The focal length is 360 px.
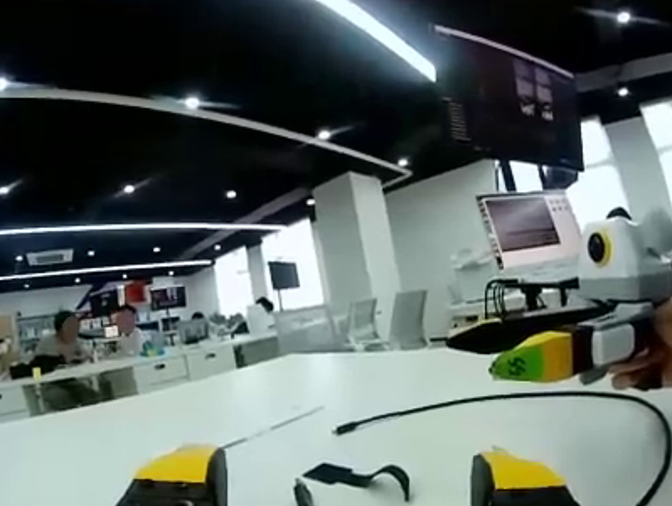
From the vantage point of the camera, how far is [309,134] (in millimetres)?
3753

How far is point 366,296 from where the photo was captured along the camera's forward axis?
14.217 ft

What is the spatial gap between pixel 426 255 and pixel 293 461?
16.265 ft

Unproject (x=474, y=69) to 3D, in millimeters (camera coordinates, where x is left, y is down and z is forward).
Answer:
(-358, -491, 803)

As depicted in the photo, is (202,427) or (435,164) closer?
(202,427)

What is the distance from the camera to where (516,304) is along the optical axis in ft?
6.41

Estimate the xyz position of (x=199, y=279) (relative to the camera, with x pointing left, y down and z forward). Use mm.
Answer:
(2516, 449, 6222)

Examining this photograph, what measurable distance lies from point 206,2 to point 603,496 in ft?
9.23

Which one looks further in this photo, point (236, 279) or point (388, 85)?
point (236, 279)

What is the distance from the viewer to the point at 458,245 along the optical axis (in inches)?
189.27

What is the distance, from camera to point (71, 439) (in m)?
0.46

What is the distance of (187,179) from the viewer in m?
4.32

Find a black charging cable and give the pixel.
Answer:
(669, 451)

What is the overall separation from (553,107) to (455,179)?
13.939 ft

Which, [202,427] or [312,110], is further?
[312,110]

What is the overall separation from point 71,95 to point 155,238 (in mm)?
4166

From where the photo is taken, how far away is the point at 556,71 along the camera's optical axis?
890 millimetres

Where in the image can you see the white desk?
[44, 468]

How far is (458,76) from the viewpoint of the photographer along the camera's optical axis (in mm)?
795
